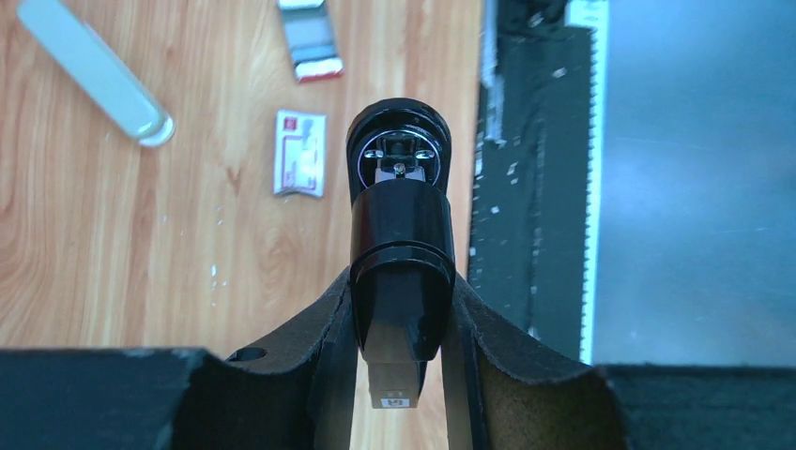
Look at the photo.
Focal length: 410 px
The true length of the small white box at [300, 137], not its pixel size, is 6.5 cm.
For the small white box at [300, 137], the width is 3.8 cm.
